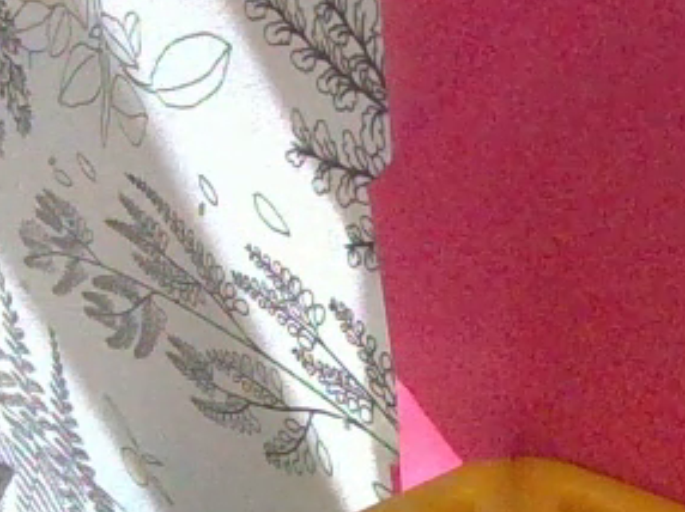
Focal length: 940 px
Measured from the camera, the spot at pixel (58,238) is 16.9 cm away.
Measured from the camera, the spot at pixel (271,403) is 13.1 cm away.
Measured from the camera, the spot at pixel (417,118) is 8.8 cm away.
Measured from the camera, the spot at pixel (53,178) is 16.2 cm away.
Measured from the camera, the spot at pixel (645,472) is 8.0 cm away.
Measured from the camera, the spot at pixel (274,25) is 10.1 cm away.
